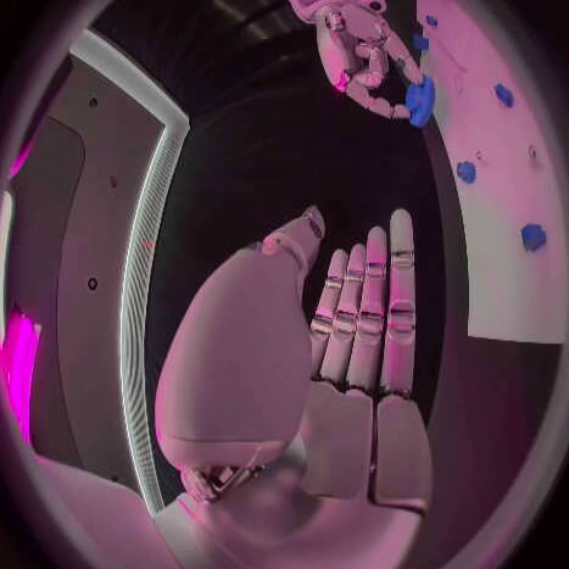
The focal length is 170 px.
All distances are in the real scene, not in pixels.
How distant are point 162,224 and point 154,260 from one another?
0.215 metres

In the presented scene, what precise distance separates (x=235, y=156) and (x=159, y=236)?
0.770m

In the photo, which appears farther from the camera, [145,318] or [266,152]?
[145,318]

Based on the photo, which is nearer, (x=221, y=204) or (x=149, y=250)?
(x=221, y=204)

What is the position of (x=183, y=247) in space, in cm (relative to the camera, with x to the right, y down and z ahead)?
(-54.8, -15.8, 79.7)

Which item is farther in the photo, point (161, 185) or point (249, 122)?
point (161, 185)

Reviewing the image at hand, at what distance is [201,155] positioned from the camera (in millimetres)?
867

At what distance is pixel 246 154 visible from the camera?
2.195ft

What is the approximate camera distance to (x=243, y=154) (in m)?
0.680

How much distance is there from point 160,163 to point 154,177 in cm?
10.5

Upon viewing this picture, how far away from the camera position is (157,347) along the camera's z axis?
2.821ft

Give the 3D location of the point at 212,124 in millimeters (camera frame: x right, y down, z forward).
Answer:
(-501, -888, 888)

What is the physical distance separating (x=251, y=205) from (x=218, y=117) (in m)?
0.785

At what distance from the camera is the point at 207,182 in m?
0.777

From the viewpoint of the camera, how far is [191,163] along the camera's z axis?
2.988 feet

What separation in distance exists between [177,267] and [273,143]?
0.707m

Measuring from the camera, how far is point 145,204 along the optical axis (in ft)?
3.022

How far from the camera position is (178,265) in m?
0.804

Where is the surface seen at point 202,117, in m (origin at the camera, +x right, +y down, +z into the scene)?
(-0.660, -1.077, 0.983)

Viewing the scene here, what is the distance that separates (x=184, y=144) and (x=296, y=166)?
1137 millimetres

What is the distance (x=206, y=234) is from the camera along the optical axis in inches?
28.00
